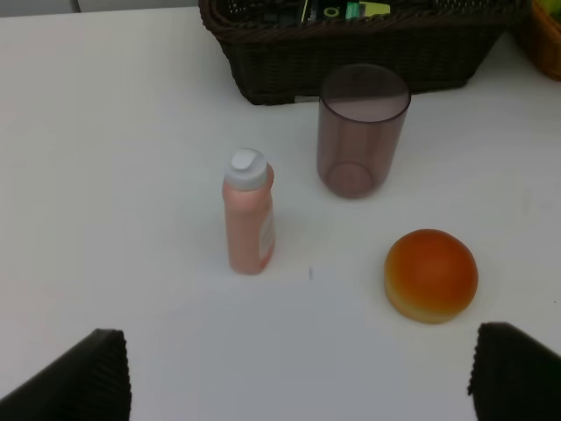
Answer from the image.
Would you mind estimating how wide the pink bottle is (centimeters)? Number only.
3
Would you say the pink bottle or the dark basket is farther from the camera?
dark basket
